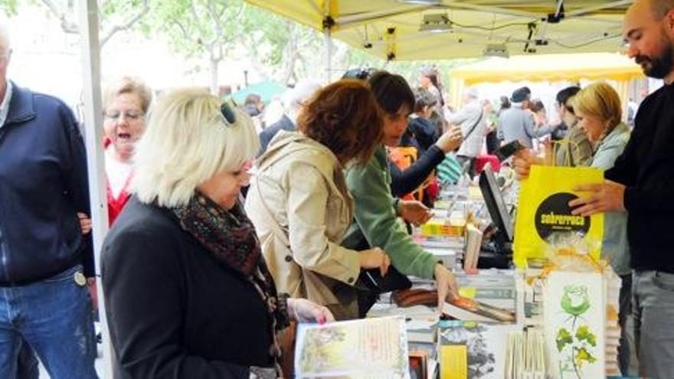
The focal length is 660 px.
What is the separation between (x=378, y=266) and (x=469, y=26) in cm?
422

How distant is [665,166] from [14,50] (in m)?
1.97

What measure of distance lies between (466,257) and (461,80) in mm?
8617

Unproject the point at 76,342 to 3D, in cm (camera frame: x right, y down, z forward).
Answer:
(-76, 45, 195)

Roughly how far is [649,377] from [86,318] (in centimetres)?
163

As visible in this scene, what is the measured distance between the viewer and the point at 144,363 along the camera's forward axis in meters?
1.10

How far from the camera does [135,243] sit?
1.09m

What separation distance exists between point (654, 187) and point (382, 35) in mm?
4418

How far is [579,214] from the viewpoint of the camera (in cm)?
160

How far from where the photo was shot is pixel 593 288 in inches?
53.4

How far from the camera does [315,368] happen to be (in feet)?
4.20

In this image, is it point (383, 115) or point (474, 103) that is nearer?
point (383, 115)

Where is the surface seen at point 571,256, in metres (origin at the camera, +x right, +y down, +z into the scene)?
(0.52, 0.15, 1.47)

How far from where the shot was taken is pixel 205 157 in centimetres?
116

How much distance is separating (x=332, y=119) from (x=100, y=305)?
80 cm

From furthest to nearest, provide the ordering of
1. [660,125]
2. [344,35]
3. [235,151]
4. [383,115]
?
[344,35], [383,115], [660,125], [235,151]

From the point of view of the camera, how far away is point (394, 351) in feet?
4.29

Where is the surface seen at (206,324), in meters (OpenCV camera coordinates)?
(-0.23, 0.24, 1.17)

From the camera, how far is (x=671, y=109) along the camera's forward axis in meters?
1.79

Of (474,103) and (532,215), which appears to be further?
(474,103)

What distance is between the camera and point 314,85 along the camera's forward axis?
405 cm

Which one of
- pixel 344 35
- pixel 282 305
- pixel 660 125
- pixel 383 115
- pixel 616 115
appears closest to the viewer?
pixel 282 305
